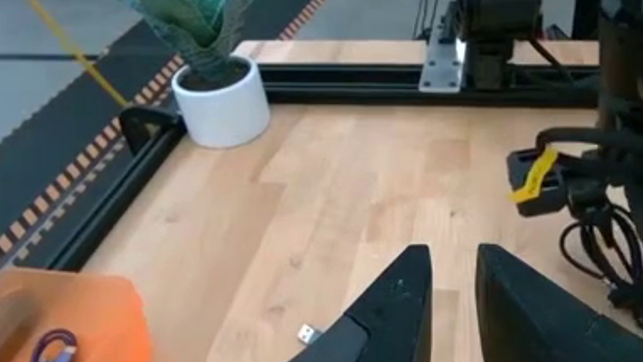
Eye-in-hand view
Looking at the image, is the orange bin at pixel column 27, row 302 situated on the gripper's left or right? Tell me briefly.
My answer: left.
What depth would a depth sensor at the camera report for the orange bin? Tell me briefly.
Its depth is about 430 millimetres.
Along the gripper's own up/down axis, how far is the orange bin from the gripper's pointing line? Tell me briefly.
Approximately 180 millimetres down.
